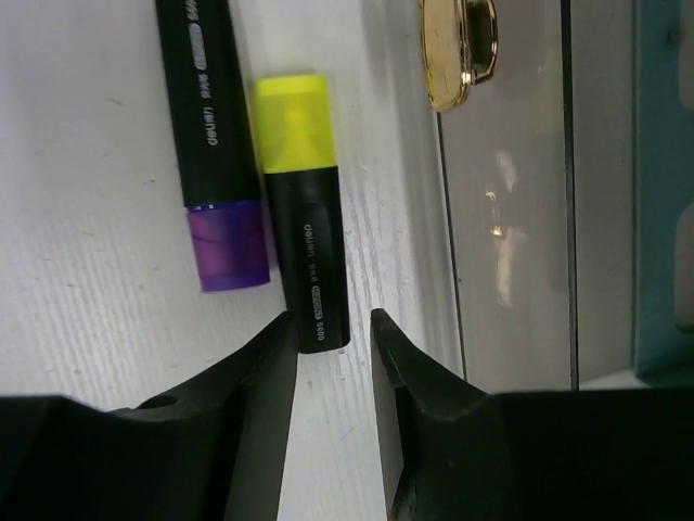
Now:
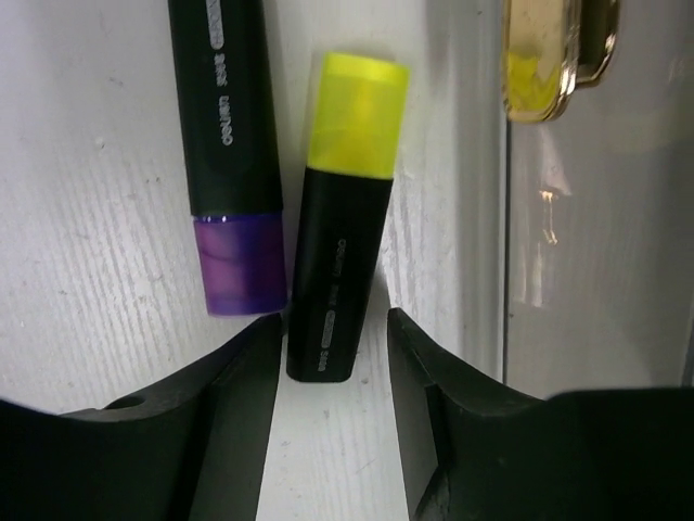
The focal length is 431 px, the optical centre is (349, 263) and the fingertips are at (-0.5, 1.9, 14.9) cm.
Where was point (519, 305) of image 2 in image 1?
[466, 272]
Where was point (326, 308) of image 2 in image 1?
[310, 284]
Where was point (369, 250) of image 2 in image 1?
[335, 229]
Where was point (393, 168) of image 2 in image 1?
[335, 158]
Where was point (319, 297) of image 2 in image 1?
[302, 276]
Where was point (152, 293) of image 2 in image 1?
[150, 282]
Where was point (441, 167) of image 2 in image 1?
[390, 159]
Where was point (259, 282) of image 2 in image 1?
[244, 260]
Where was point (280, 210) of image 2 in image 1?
[258, 198]
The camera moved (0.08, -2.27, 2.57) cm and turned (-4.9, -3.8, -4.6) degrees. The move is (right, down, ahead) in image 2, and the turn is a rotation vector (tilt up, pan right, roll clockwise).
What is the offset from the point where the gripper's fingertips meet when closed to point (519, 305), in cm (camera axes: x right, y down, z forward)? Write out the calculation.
In image 1: (466, 272)
Lens distortion: small
With the camera's turn undone = (466, 272) rotated by (4.9, 3.8, 4.6) degrees = (498, 246)
Shift in y = 246 − 305 = -59 px
Pixels from centre = 246 − 263 = -17 px
Depth = (focal length × move down − pixels from centre × move ahead) ÷ shift = (431 × (-2.27) − (-17) × 2.57) ÷ (-59) = (-978.37 − (-43.69)) ÷ (-59) = -934.68 ÷ (-59) = 15.8 cm
Right of the camera = (x − centre x) × depth ÷ focal length = (519 − 349) × 15.8 ÷ 431 = 6.2 cm
Down from the camera = (y − centre y) × depth ÷ focal length = (305 − 263) × 15.8 ÷ 431 = 1.5 cm
From the fingertips = (right, down, depth) − fingertips = (6.2, 1.5, 15.8) − (-0.5, 1.9, 14.9) = (6.7, -0.4, 0.9) cm
Would the fingertips close on that exact spot? no
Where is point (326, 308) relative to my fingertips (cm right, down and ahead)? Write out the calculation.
In image 1: (310, 284)
Lens distortion: small
With the camera's turn undone = (310, 284) rotated by (4.9, 3.8, 4.6) degrees = (339, 245)
Shift in y = 245 − 308 = -63 px
Pixels from centre = 245 − 263 = -18 px
Depth = (focal length × move down − pixels from centre × move ahead) ÷ shift = (431 × (-2.27) − (-18) × 2.57) ÷ (-63) = (-978.37 − (-46.26)) ÷ (-63) = -932.11 ÷ (-63) = 14.8 cm
Right of the camera = (x − centre x) × depth ÷ focal length = (326 − 349) × 14.8 ÷ 431 = -0.8 cm
Down from the camera = (y − centre y) × depth ÷ focal length = (308 − 263) × 14.8 ÷ 431 = 1.5 cm
From the fingertips = (right, down, depth) − fingertips = (-0.8, 1.5, 14.8) − (-0.5, 1.9, 14.9) = (-0.3, -0.4, -0.1) cm
Would the fingertips close on that exact spot? yes
